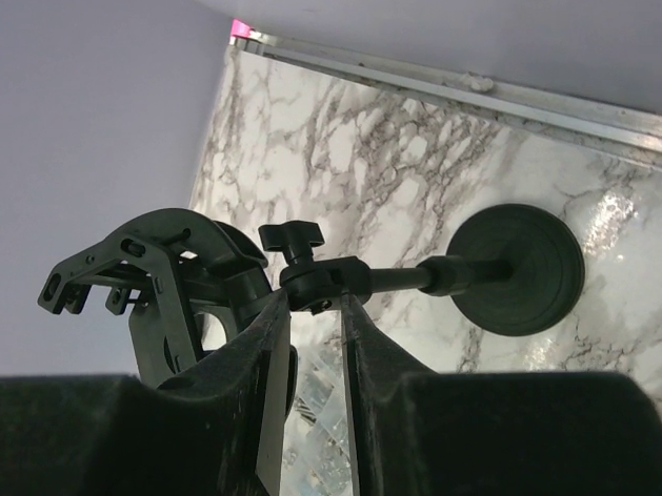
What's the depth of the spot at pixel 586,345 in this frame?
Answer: About 30.7 cm
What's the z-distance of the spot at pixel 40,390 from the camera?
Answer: About 3.3 cm
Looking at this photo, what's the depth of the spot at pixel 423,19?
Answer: About 30.1 cm
